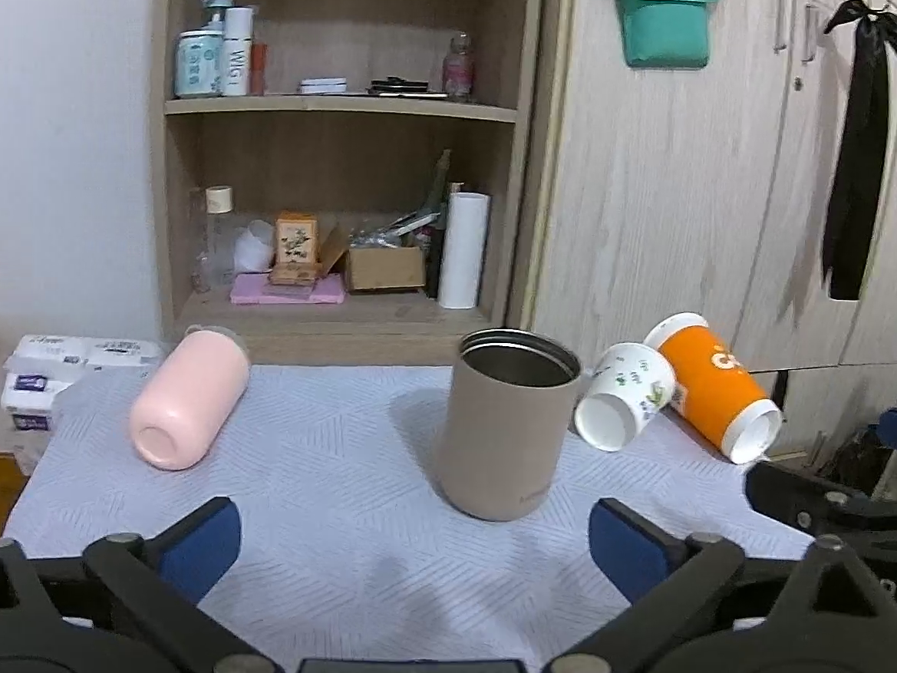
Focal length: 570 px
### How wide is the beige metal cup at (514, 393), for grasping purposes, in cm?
The beige metal cup at (514, 393): about 7.1 cm.

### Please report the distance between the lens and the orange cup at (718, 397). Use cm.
Maybe 42.9 cm.

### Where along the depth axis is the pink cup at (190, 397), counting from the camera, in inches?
The camera is 13.9 in from the pink cup at (190, 397).

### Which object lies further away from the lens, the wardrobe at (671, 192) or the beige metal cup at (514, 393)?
The wardrobe sits farther back.

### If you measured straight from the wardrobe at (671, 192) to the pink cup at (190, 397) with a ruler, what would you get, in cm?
Best guess: 67.3 cm.

